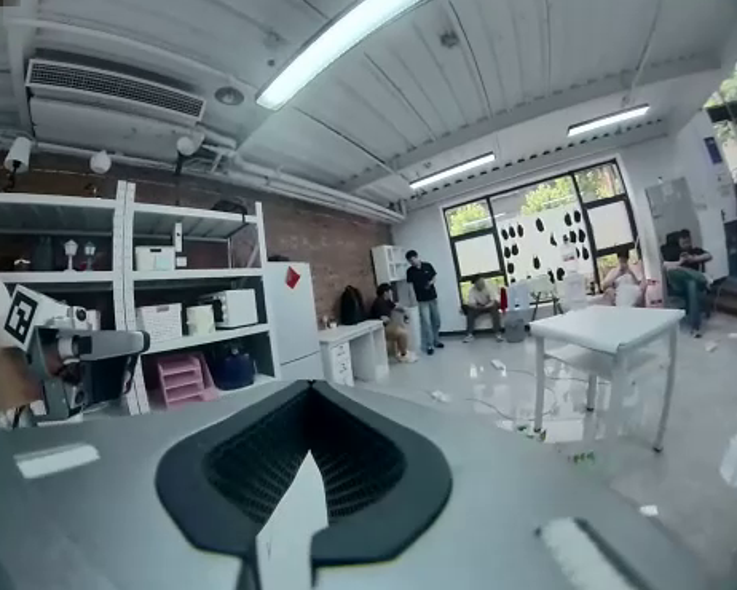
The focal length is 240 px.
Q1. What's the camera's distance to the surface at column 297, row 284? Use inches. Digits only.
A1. 80.6

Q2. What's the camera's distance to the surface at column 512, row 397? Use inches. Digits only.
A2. 81.6

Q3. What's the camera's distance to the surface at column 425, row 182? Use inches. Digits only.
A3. 125.7

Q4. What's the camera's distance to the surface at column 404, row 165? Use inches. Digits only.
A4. 119.3

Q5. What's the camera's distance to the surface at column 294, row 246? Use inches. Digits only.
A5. 112.6

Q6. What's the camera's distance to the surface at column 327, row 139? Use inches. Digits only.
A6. 93.3

